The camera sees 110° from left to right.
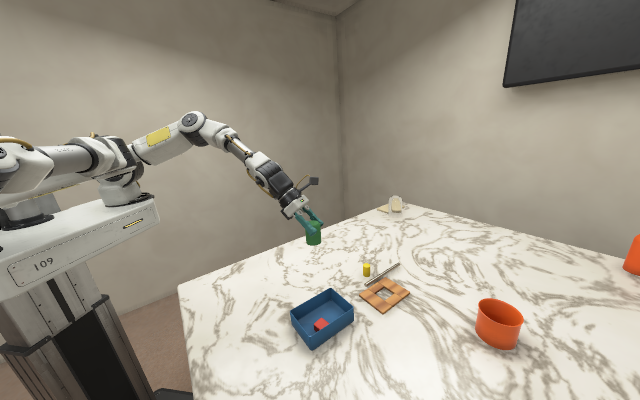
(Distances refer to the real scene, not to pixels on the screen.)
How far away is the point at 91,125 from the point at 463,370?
96.39 inches

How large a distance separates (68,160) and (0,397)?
7.403 feet

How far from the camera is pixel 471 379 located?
575 mm

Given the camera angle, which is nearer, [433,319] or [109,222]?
[109,222]

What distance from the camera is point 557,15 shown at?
3.818ft

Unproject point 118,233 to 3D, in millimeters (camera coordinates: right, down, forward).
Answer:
(-548, 91, 611)

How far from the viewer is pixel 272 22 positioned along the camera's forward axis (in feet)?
7.021

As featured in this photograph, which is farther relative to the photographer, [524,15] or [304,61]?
[304,61]

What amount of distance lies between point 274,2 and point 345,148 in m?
1.616

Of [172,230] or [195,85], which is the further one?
[172,230]

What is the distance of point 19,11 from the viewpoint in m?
1.328

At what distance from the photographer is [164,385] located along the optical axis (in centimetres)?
136.7

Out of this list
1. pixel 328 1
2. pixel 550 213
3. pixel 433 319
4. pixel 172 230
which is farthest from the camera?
pixel 328 1

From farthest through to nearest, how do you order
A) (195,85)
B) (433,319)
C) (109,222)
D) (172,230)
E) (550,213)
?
(172,230) > (195,85) > (550,213) > (433,319) > (109,222)

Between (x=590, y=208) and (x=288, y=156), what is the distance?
2356 millimetres

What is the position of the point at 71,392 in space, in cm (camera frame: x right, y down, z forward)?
(-78.0, 60.4, 70.5)

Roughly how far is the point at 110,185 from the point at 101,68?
5.053 ft

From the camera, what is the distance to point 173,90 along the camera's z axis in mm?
1822

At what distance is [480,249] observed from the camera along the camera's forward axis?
3.648ft

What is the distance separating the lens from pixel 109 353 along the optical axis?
2.665ft

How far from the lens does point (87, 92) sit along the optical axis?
1.553 metres

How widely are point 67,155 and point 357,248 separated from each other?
1.096m

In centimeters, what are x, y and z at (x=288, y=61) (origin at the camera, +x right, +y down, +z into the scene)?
(-32.4, -142.3, 230.8)
